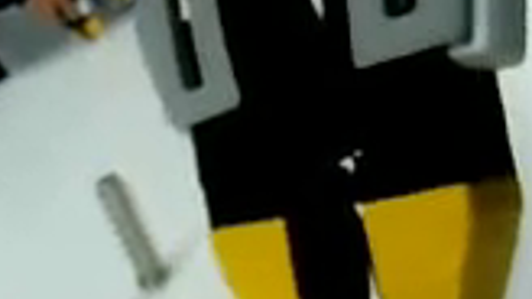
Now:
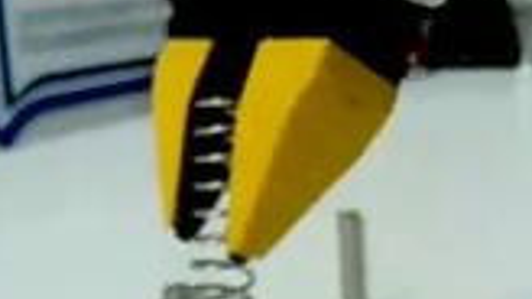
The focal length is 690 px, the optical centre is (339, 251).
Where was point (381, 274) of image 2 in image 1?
[162, 224]
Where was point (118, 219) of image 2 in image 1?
out of view
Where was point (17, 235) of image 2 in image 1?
out of view
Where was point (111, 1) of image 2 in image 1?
out of view
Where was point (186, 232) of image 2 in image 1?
moved
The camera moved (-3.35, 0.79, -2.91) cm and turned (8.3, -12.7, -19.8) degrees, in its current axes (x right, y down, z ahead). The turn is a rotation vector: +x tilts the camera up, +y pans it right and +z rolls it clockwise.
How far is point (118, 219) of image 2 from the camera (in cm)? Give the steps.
In image 1: out of view, so can't triangulate
Depth ~ 58.8 cm
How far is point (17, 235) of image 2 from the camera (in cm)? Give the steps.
In image 1: out of view, so can't triangulate
Depth ~ 56.0 cm
